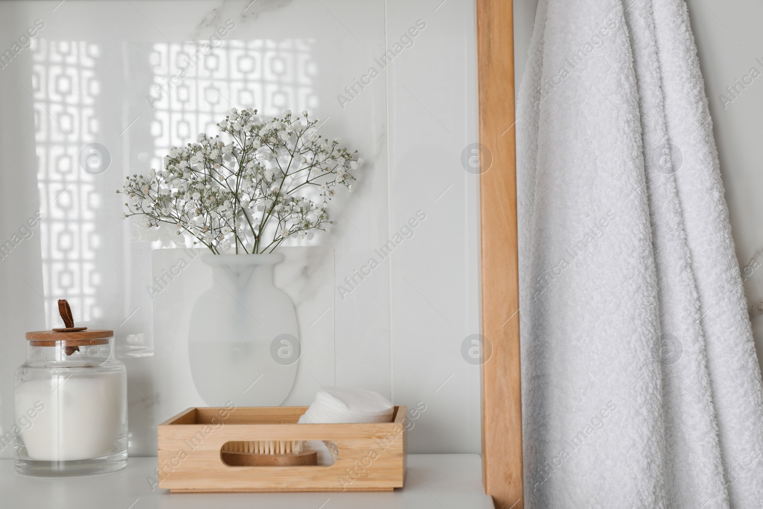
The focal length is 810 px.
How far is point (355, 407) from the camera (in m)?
0.722
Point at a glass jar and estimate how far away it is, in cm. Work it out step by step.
Pixel: (71, 404)
Edges: (68, 474), (74, 331)
Size in the image = sqrt((74 - 68)**2 + (474 - 331)**2) = 143 px
True size ~ 13.6 cm
Distance = focal length * true size / size in the image = 810 * 13.6 / 143 = 77.0 cm
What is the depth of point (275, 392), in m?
0.858
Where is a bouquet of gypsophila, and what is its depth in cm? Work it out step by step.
Pixel: (247, 184)
Edges: (126, 204), (362, 161)
Size in the image = sqrt((362 - 126)**2 + (204 - 161)**2) = 240 px
True size ~ 25.2 cm
Distance = focal length * true size / size in the image = 810 * 25.2 / 240 = 85.0 cm
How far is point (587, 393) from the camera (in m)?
0.684
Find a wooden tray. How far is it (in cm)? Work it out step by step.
Pixel: (227, 424)
Edges: (160, 450), (405, 454)
Size in the image = sqrt((405 - 160)**2 + (454 - 450)**2) = 245 px
True size ~ 21.3 cm
Distance = focal length * true size / size in the image = 810 * 21.3 / 245 = 70.4 cm
